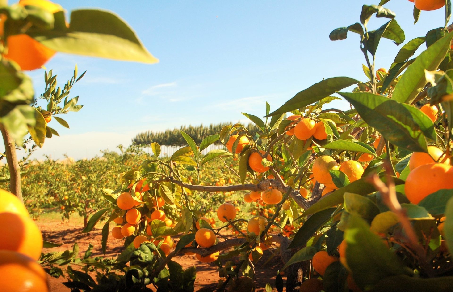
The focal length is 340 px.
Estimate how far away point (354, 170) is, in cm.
81.8
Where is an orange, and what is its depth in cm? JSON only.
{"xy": [427, 157], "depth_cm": 56.5}
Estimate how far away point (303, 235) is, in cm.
70.2
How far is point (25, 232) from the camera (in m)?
0.452
